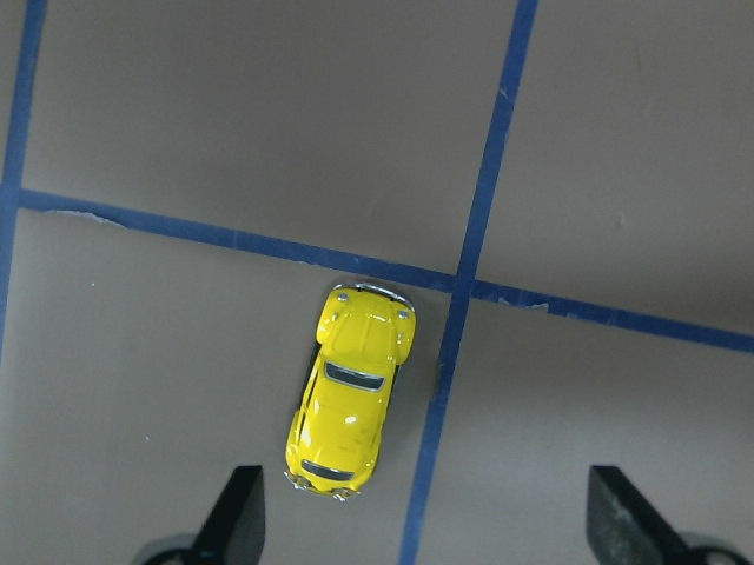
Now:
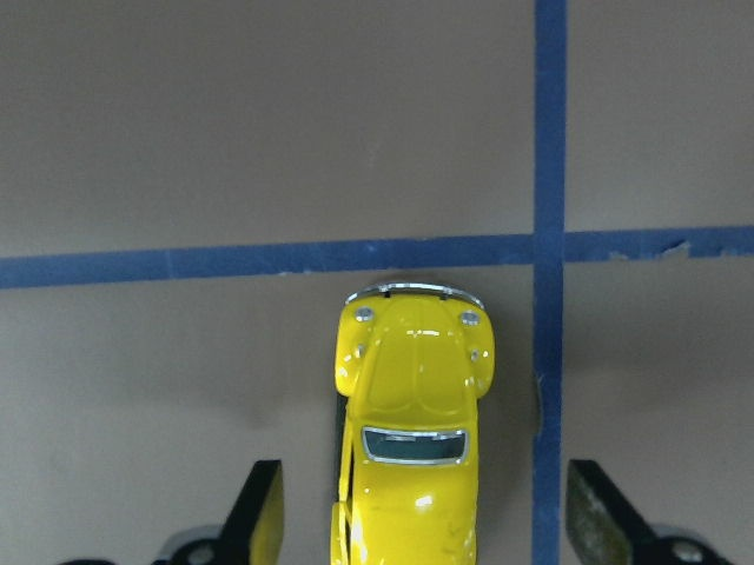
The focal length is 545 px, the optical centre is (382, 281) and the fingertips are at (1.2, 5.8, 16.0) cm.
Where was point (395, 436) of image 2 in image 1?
[343, 369]
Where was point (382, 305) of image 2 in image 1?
[354, 295]
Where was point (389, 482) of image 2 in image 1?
[333, 392]
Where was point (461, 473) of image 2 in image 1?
[374, 398]
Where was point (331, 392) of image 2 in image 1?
[312, 338]
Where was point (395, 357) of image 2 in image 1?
[354, 326]
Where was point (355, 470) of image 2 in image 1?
[316, 383]
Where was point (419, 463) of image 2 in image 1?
[352, 386]
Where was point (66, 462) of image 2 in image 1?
[137, 345]
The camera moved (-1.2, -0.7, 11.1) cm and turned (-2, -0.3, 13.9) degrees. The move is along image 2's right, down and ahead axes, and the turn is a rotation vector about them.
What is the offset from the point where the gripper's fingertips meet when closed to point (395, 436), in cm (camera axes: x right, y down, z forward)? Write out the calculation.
In image 1: (343, 369)
Lens distortion: small
With the camera's turn undone = (343, 369) rotated by (2, 0.3, -13.9) degrees = (366, 356)
Shift in y = 356 - 436 = -80 px
Pixels from centre = 356 - 281 = 75 px
Depth = (focal length * move down - pixels from centre * move ahead) / shift = (545 * (-0.7) - 75 * 11.1) / (-80) = (-381.5 - 832.5) / (-80) = -1214 / (-80) = 15.2 cm
Right of the camera = (x - centre x) * depth / focal length = (395 - 382) * 15.2 / 545 = 0.4 cm
Down from the camera = (y - centre y) * depth / focal length = (436 - 281) * 15.2 / 545 = 4.3 cm
Offset = (right, down, depth) - fingertips = (0.4, 4.3, 15.2) - (1.2, 5.8, 16.0) = (-0.8, -1.5, -0.8) cm
Between the fingers? maybe
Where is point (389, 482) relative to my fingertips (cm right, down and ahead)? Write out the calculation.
In image 1: (333, 392)
Lens distortion: small
With the camera's turn undone = (333, 392) rotated by (2, 0.3, -13.9) degrees = (362, 381)
Shift in y = 381 - 482 = -101 px
Pixels from centre = 381 - 281 = 100 px
Depth = (focal length * move down - pixels from centre * move ahead) / shift = (545 * (-0.7) - 100 * 11.1) / (-101) = (-381.5 - 1110) / (-101) = -1491.5 / (-101) = 14.8 cm
Right of the camera = (x - centre x) * depth / focal length = (389 - 382) * 14.8 / 545 = 0.2 cm
Down from the camera = (y - centre y) * depth / focal length = (482 - 281) * 14.8 / 545 = 5.5 cm
Offset = (right, down, depth) - fingertips = (0.2, 5.5, 14.8) - (1.2, 5.8, 16.0) = (-1.0, -0.3, -1.2) cm
Between the fingers? yes
